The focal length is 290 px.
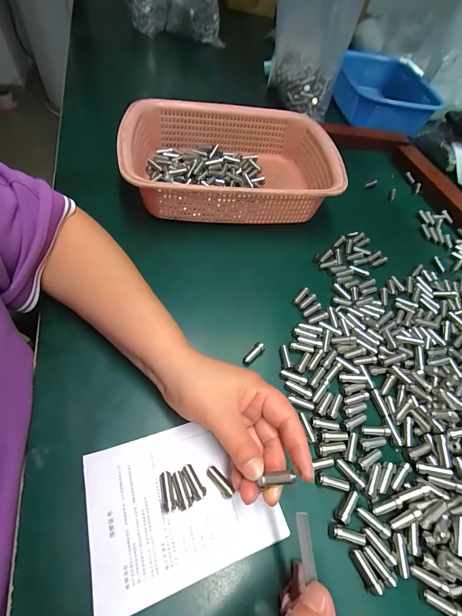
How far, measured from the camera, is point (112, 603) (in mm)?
188

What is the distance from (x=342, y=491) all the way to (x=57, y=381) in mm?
273

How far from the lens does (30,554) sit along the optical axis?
200 millimetres

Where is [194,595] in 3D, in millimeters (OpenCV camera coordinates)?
(-25, 199, 201)

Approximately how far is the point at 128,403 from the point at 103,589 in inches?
4.85

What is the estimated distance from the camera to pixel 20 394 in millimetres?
237

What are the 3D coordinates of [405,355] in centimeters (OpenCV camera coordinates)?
(19.2, 5.3, 31.9)

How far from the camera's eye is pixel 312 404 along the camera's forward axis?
282 millimetres

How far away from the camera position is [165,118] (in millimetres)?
455

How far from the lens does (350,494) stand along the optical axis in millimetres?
244

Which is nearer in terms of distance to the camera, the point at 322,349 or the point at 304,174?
the point at 322,349

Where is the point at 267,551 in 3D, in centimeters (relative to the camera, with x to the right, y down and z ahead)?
(2.8, 18.5, 22.0)

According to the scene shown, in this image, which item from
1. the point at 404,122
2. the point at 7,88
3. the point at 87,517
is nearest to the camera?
the point at 87,517

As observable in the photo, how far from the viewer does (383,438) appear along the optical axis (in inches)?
10.77

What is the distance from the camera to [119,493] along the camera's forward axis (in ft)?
0.737

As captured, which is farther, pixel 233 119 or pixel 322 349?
pixel 233 119

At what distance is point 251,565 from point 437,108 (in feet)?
2.757

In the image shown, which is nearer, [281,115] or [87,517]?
[87,517]

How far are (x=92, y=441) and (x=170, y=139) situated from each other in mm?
460

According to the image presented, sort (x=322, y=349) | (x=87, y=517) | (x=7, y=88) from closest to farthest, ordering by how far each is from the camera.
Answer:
(x=87, y=517) < (x=322, y=349) < (x=7, y=88)

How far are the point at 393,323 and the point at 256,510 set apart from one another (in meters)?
0.257

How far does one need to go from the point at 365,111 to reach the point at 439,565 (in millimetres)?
772

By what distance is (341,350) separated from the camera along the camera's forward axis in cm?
32.1
